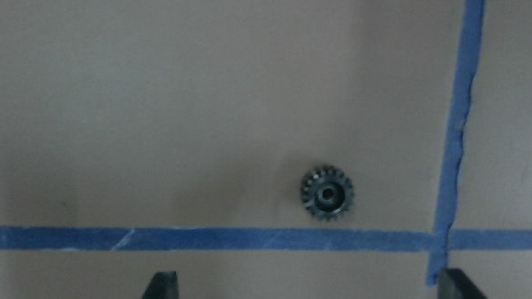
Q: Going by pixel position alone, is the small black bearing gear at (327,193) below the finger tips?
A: No.
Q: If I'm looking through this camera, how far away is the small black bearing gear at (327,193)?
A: That's 18 centimetres.
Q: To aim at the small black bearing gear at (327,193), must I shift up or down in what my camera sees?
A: Shift up.
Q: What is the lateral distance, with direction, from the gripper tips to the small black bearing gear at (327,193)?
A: Approximately 1 centimetre right.
